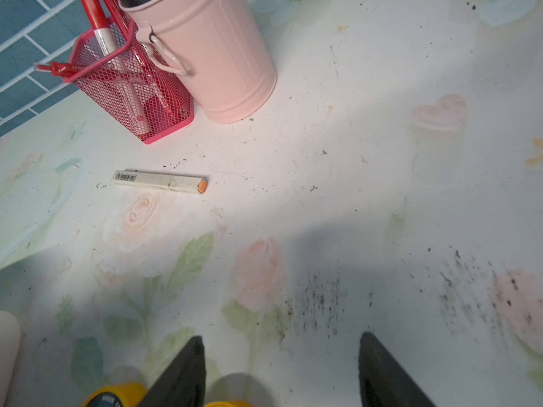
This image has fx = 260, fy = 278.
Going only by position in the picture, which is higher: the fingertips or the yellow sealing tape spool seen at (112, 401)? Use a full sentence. In the picture, the fingertips appear higher than the yellow sealing tape spool seen at (112, 401).
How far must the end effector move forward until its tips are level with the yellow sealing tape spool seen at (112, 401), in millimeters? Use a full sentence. Depth-wise, along the approach, the yellow sealing tape spool seen at (112, 401) lies in front of the fingers by 34 mm.
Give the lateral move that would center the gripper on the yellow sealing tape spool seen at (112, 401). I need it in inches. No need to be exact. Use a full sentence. The side-to-side move that centers the gripper on the yellow sealing tape spool seen at (112, 401) is 4 in to the left.
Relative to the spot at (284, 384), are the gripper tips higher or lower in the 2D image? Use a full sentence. In the 2D image, the gripper tips appear higher than the spot at (284, 384).
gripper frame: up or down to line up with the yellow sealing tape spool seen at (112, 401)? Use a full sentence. In the end effector's frame, the vertical direction toward the yellow sealing tape spool seen at (112, 401) is down.
